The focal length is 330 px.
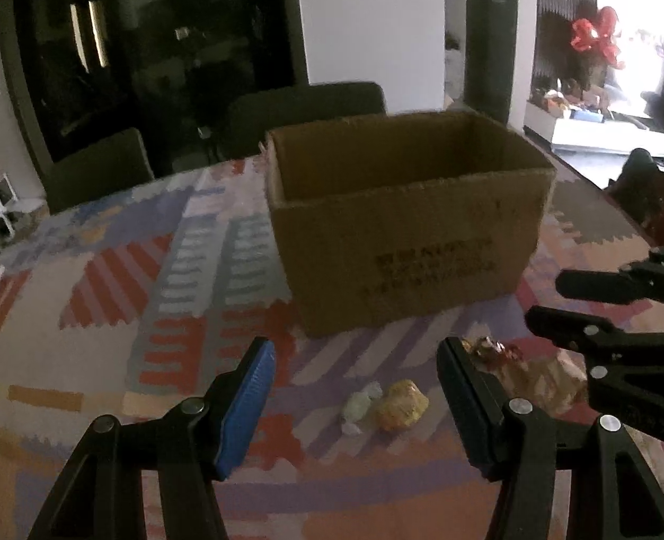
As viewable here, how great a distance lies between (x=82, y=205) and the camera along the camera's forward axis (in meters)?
0.630

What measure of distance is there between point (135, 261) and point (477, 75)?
3.549 m

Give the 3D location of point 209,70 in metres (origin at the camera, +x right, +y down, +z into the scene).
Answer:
(-0.562, -0.868, 1.174)

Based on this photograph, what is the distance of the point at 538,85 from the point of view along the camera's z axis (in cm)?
184.4

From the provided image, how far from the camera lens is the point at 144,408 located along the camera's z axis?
26.3 cm

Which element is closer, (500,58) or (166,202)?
(166,202)

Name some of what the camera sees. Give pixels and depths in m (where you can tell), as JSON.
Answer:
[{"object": "red-and-gold foil candy", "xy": [493, 353], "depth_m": 0.256}, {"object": "yellow wrapped snack", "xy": [403, 405], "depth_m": 0.234}, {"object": "open cardboard box", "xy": [403, 228], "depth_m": 0.226}, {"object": "pale green wrapped candy", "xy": [359, 407], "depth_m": 0.244}, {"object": "patterned tablecloth", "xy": [111, 324], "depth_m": 0.346}, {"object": "clear packet", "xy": [556, 380]}]

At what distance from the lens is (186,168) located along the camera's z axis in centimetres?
150.6

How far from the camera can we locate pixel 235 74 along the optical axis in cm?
120.5

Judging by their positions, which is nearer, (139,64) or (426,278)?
(426,278)

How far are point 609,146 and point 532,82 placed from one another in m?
0.858

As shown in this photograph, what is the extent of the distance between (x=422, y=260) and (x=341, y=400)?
0.134 metres

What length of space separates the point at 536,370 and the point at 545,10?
266.1cm

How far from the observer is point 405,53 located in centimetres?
112.5

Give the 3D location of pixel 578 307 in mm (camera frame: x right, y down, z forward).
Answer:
(271, 45, 284)

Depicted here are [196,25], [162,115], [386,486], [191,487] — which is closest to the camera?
[191,487]

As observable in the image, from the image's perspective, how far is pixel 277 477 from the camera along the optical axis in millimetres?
216

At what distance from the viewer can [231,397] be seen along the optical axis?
83 millimetres
